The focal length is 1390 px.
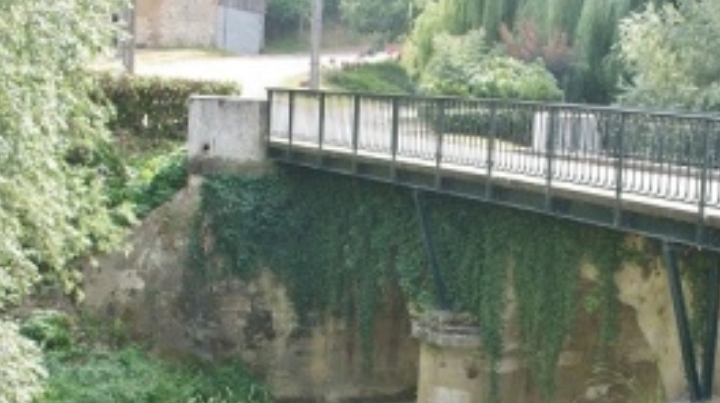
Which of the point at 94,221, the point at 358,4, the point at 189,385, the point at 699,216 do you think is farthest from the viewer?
the point at 358,4

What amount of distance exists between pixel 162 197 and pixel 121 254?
1.22 m

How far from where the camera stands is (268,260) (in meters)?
23.4

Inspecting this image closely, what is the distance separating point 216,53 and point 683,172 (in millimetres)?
39130

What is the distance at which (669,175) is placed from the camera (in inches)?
558

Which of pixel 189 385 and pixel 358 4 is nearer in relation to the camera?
pixel 189 385

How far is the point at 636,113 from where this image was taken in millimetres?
14208

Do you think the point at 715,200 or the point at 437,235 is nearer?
the point at 715,200

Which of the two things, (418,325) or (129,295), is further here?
(129,295)

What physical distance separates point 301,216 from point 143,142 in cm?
469

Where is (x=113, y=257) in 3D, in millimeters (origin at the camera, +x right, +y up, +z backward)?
(-4067, -937, -23417)

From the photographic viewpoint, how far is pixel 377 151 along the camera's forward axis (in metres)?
20.1

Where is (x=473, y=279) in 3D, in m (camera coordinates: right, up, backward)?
(1.54, -1.06, -18.89)

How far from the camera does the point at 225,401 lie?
69.6 ft

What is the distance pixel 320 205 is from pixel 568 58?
29.6 feet

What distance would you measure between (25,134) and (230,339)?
401 inches

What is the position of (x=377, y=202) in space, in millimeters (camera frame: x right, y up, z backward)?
(277, -24, -21389)

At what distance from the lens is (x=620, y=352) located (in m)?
19.1

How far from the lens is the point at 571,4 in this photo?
29.8 meters

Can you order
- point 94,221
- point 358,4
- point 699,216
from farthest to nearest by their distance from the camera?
point 358,4 → point 94,221 → point 699,216

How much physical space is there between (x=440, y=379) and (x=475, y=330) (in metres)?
0.85

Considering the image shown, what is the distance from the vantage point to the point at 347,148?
21.1 metres

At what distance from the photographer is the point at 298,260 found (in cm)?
2331
